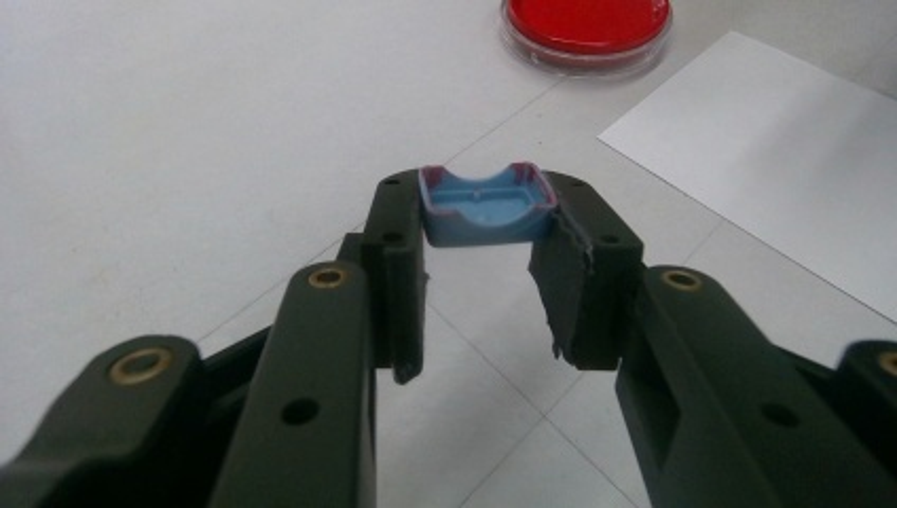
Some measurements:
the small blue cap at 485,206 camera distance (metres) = 0.08
